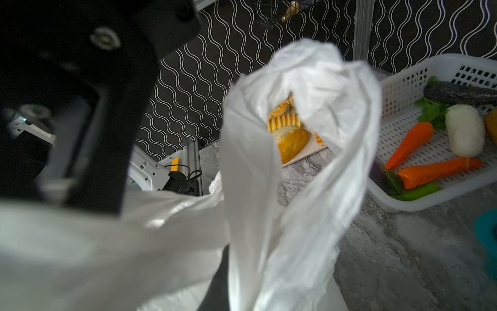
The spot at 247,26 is 26.8 cm above the work surface.
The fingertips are 31.2 cm off the work surface.
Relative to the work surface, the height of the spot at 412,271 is 0.0 cm.
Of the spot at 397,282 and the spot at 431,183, the spot at 431,183 is higher.
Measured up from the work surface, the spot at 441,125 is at 1.8 cm.
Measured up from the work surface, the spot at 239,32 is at 26.5 cm.
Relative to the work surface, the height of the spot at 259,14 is 27.9 cm.
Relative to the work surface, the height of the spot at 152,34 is 40.1 cm.
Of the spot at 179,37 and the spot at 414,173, the spot at 414,173 is lower.
